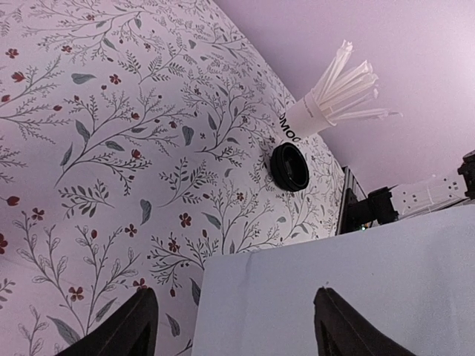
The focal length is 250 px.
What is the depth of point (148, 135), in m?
0.293
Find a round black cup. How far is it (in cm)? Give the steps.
Pixel: (289, 170)
Edges: (279, 146), (298, 190)
Apparent span = sqrt((298 - 279)**2 + (190 - 146)**2) = 48 px
True span ~ 8.4 cm
Depth = focal length * true span / apparent span = 250 * 8.4 / 48 = 43.8 cm
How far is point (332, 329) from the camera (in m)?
0.074
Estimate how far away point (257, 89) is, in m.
0.549
